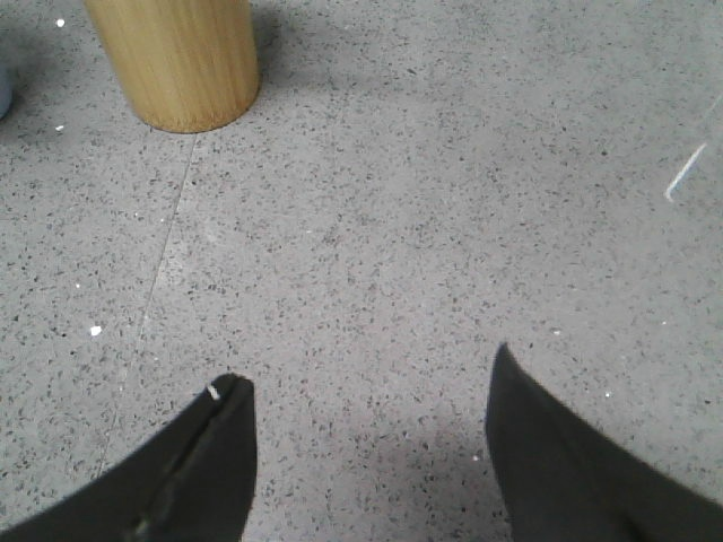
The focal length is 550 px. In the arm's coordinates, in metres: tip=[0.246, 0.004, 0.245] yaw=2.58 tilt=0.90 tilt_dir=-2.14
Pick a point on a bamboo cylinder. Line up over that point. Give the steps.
Bamboo cylinder: pixel (182, 55)
Going straight down, the gripper lands at: (371, 503)
Offset right in the image ≈ -0.090 m
Offset up in the image ≈ 0.197 m
Image right, in the arm's axes = (cos(yaw), sin(yaw)) = (cos(2.58), sin(2.58)) = (-0.846, 0.533)
Image up, in the arm's axes = (-sin(yaw), cos(yaw)) = (-0.533, -0.846)
Move = offset right × image right + offset up × image up = -0.090 × (-0.846, 0.533) + 0.197 × (-0.533, -0.846) = (-0.029, -0.215) m
New position = tip + move = (0.246, 0.004) + (-0.029, -0.215) = (0.217, -0.211) m
Distance to move = √((-0.029)² + (-0.215)²) = 0.217 m
Lined up before moving (within 0.02 m)? 0.217 ≥ 0.02, so no
